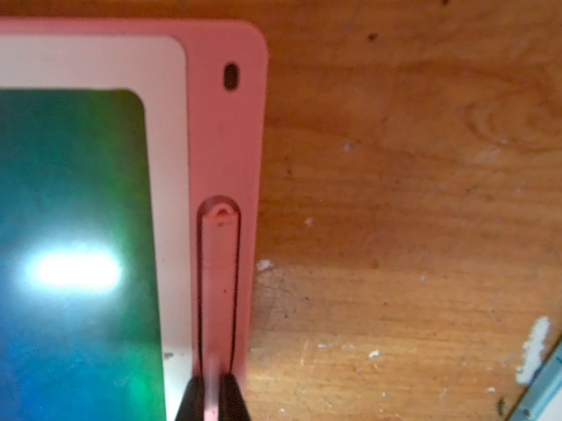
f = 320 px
(1) Please report the distance between the lens and the stylus at pixel (218, 278). A rough figure will do.
Solution: 0.08m
(2) Please report the distance between the lens and point (458, 364). A rough figure will do.
Solution: 0.11m
(3) Please report the distance between the lens and the pink tablet at pixel (225, 131). A rough figure will do.
Solution: 0.07m
(4) Please report the distance between the lens and point (299, 404). A rough figure will do.
Solution: 0.11m
(5) Please report the distance between the lens and point (229, 95). A rough figure will do.
Solution: 0.07m
(6) Please report the distance between the lens and point (409, 235). A rough figure will do.
Solution: 0.09m
